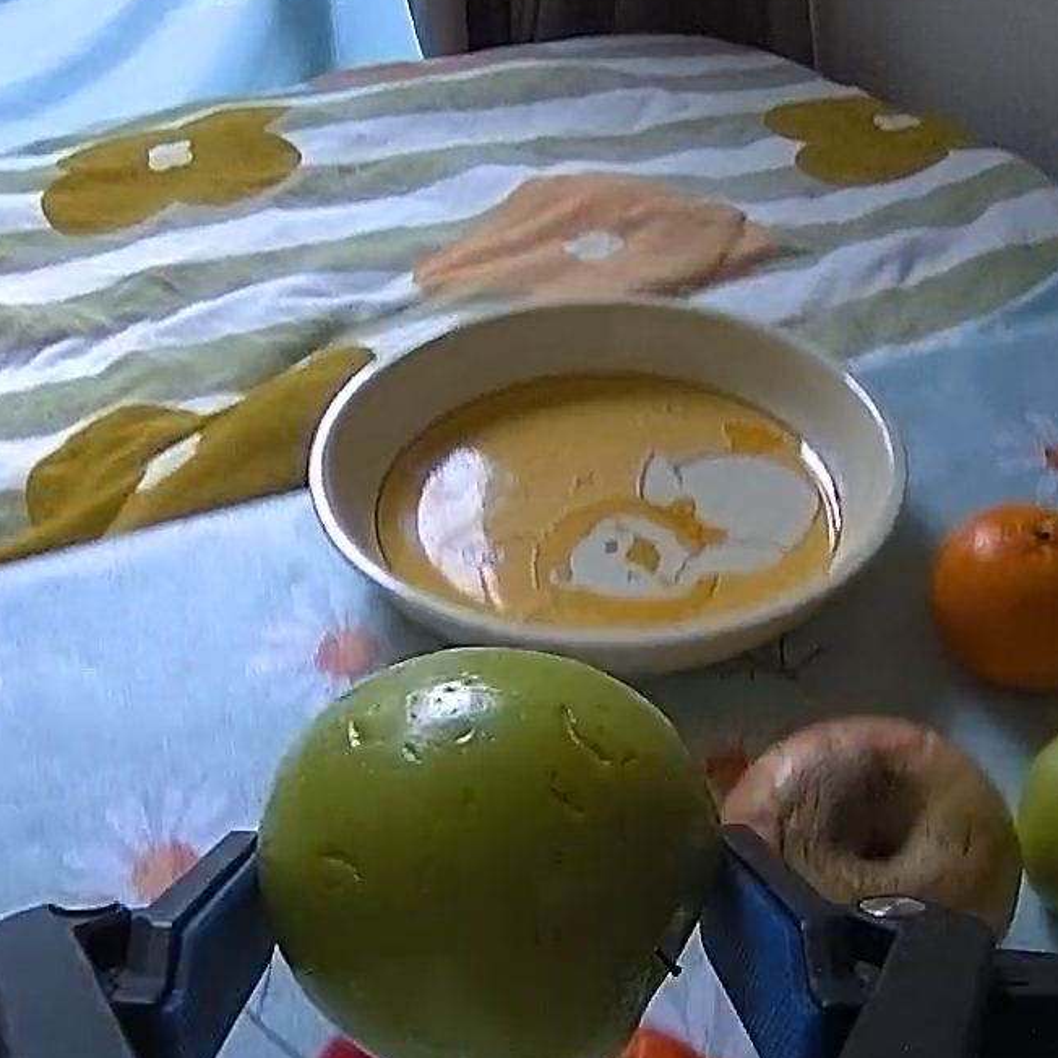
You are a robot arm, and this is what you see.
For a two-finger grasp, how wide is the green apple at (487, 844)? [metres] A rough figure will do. Approximately 0.05 m.
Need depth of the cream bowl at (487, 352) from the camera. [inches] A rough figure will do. 19 in or so.
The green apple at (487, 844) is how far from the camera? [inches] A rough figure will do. 5 in.
